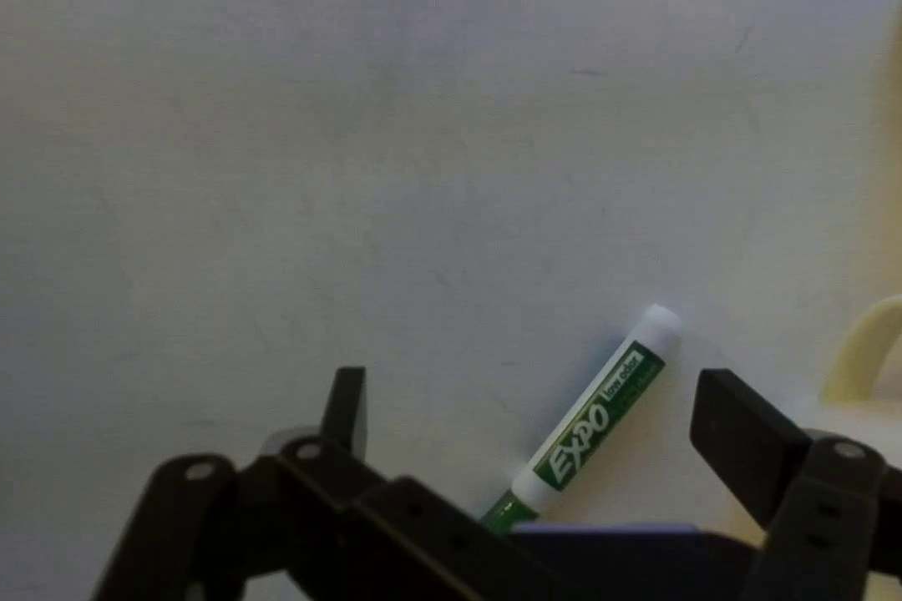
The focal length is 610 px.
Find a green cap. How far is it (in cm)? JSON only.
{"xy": [509, 512], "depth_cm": 23.9}
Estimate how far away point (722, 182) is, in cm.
24.2
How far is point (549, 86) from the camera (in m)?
0.24
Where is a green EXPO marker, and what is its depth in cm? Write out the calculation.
Location: (627, 374)
Edge pixels: (569, 411), (603, 438)
Apparent span = √((603 − 569)² + (438 − 411)²) = 43 px
Physical span ≈ 1.6 cm
Distance = focal length × physical span / apparent span = 610 × 1.6 / 43 = 22.7 cm
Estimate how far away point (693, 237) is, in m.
0.24
